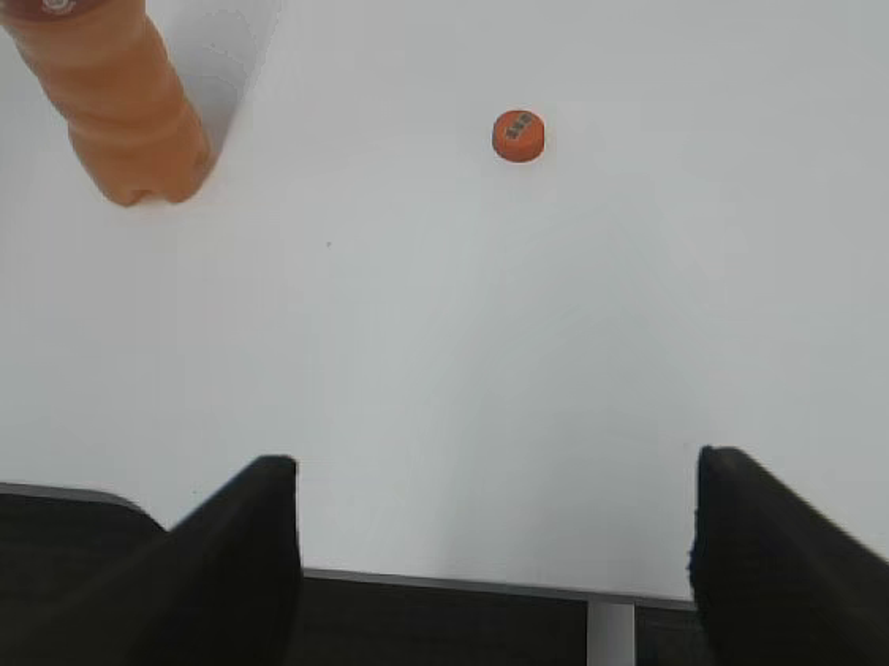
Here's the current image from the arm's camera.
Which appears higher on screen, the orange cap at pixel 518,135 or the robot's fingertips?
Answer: The orange cap at pixel 518,135
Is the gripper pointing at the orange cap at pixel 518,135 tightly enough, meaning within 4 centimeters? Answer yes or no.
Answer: Yes
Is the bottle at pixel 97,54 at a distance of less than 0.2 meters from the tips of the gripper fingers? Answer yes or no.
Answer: No
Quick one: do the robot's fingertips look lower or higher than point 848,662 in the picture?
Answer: Higher
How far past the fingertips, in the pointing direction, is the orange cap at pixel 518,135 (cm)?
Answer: About 33.9 centimeters
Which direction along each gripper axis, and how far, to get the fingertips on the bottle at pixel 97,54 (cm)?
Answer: 16.3 centimeters left / 5.1 centimeters up / 25.2 centimeters forward
